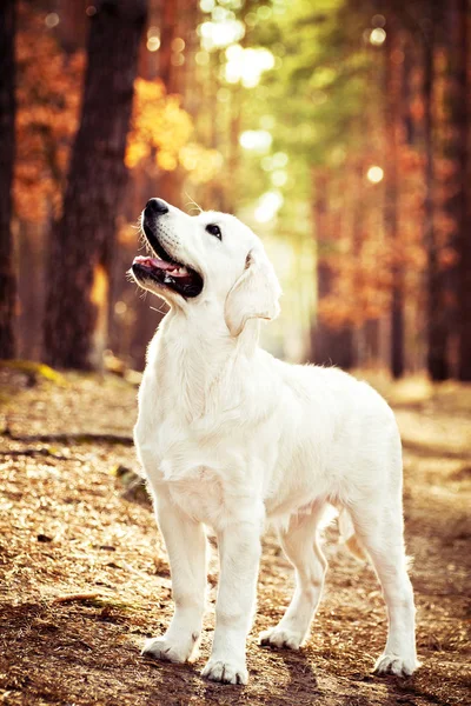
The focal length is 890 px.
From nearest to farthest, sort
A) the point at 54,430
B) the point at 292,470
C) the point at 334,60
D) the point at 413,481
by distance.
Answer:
the point at 292,470
the point at 54,430
the point at 413,481
the point at 334,60

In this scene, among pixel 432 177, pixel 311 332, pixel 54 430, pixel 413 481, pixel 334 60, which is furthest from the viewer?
pixel 311 332

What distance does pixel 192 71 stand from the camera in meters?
31.0

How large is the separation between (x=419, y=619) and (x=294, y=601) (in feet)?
4.32

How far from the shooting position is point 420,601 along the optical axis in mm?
6375

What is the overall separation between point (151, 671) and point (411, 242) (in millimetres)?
25744

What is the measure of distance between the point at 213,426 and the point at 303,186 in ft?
103

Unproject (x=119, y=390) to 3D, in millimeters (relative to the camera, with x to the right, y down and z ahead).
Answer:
(-1530, 489, 11742)

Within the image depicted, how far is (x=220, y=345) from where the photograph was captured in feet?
14.4

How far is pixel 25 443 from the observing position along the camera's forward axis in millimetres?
7445

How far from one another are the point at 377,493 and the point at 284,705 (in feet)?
4.74

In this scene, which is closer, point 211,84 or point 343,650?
point 343,650

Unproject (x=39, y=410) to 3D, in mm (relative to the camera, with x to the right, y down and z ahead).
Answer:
(-2024, 590, 9188)

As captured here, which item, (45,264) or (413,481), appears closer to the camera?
(413,481)

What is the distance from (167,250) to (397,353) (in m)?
24.6

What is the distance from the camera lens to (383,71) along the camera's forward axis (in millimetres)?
31672

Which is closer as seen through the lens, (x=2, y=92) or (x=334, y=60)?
(x=2, y=92)

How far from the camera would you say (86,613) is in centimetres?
452

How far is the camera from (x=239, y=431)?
4.29m

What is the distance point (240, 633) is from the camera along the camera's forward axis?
412 cm

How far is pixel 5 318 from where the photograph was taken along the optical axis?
38.3ft

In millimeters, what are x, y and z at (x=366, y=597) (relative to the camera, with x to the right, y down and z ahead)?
(946, 1761, 6414)

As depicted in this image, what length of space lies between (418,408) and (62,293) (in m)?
9.12
